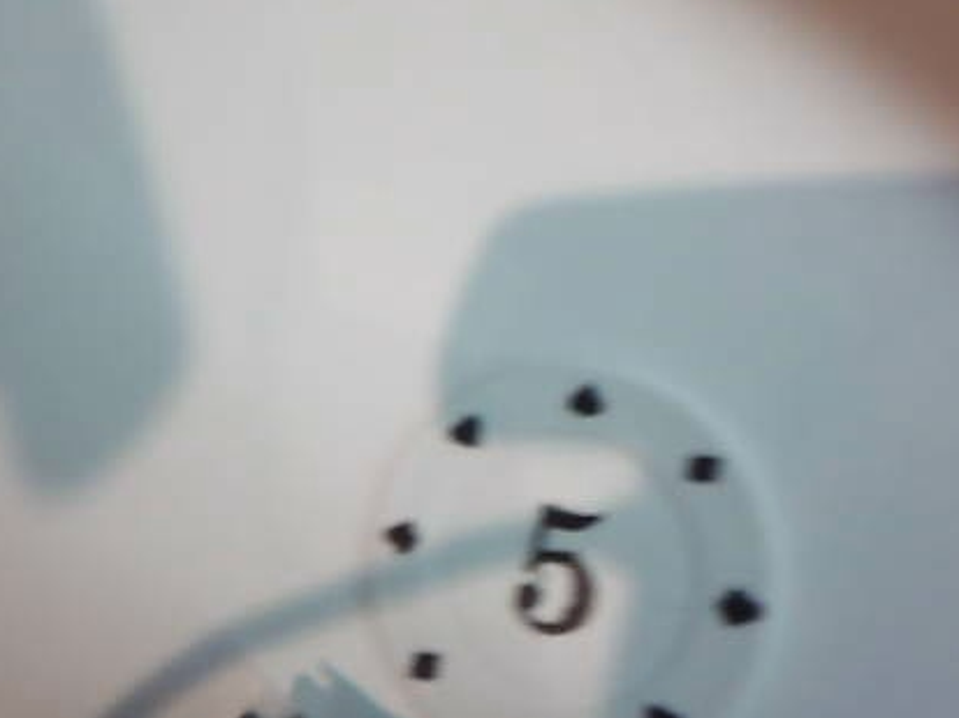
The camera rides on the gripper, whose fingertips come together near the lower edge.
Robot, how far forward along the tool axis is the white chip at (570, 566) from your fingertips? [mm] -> 13
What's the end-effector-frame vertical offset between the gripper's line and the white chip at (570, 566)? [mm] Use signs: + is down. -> -6
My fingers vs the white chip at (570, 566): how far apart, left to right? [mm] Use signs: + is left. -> -28
